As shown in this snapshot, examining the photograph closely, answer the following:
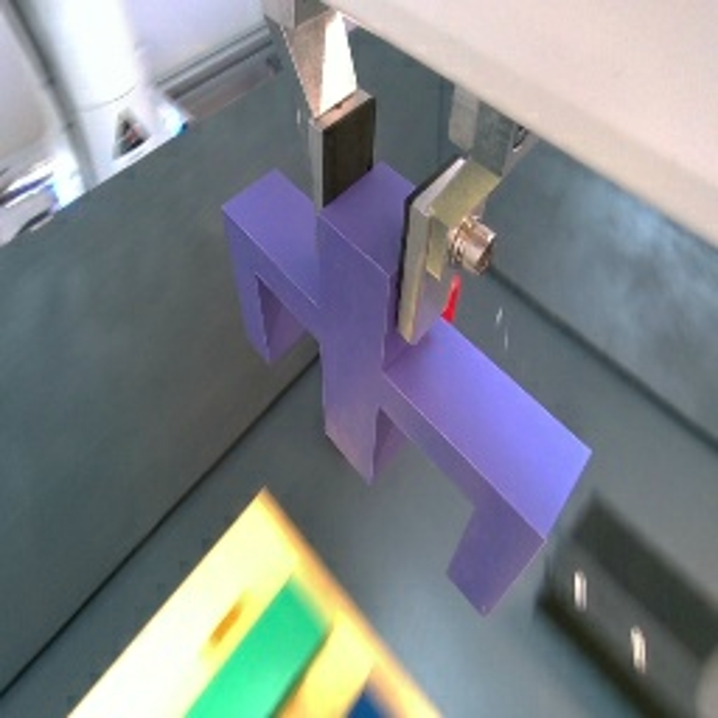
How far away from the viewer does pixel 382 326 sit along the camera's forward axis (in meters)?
0.137

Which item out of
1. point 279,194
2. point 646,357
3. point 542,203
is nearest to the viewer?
point 279,194

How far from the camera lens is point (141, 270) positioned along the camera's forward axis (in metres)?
0.374

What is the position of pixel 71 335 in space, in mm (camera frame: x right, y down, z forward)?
(-221, -16, 345)

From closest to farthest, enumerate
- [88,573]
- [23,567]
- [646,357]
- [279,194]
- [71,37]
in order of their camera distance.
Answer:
1. [279,194]
2. [23,567]
3. [88,573]
4. [71,37]
5. [646,357]

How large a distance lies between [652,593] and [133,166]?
50.8cm

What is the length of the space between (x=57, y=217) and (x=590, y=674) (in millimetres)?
498

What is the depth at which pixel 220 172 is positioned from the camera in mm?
412

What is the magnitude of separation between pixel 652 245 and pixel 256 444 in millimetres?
427

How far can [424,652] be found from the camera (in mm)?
352

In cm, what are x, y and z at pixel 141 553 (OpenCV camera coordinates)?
(-18.3, 12.6, 38.3)

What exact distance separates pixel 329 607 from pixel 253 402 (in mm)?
177

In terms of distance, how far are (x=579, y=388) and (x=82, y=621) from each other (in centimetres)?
50.1

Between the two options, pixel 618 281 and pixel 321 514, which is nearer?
pixel 321 514

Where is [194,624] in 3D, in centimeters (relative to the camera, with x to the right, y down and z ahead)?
(-11.0, 13.8, 30.7)

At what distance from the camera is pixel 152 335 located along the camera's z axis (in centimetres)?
38.0

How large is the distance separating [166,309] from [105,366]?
0.061 metres

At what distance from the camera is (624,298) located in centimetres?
46.6

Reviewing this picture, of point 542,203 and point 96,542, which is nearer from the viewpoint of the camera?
point 96,542

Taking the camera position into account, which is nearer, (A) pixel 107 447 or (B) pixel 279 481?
(A) pixel 107 447

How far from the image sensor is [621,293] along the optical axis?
0.468 m

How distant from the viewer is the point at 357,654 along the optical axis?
11.84 inches

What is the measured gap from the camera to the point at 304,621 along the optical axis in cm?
28.5
